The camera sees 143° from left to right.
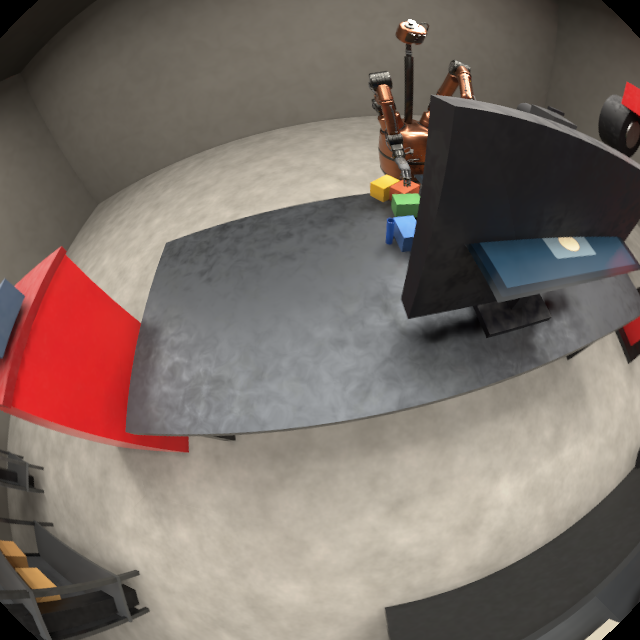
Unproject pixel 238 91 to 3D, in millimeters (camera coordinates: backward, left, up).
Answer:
(-3325, 1543, 4327)

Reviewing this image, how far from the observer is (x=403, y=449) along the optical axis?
1319 millimetres

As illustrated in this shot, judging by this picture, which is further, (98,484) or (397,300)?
(98,484)

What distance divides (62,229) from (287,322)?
6386 millimetres

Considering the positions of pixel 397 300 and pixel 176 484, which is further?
pixel 176 484

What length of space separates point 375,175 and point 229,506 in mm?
3506

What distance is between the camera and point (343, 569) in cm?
98.1

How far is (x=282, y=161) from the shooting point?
324.3cm

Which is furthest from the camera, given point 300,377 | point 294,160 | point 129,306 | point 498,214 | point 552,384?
point 294,160

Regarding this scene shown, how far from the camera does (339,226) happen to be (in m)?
1.103

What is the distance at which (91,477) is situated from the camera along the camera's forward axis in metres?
1.332

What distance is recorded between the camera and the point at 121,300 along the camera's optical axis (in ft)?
7.545

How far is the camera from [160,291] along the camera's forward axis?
1072 millimetres

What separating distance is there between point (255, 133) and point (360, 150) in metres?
2.574

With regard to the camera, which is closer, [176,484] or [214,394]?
[214,394]

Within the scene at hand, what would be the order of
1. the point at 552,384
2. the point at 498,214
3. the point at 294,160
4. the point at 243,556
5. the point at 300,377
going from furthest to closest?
1. the point at 294,160
2. the point at 552,384
3. the point at 243,556
4. the point at 300,377
5. the point at 498,214

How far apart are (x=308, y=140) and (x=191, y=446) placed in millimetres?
4481

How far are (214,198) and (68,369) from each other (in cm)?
294.7

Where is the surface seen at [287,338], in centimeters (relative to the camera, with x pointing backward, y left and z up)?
(-85.6, 10.9, -6.2)

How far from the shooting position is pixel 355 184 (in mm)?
2661

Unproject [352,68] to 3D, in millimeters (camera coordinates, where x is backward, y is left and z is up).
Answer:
(-3165, -614, 4752)

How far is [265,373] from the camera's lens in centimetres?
80.3

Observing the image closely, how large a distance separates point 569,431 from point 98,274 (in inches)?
214.16
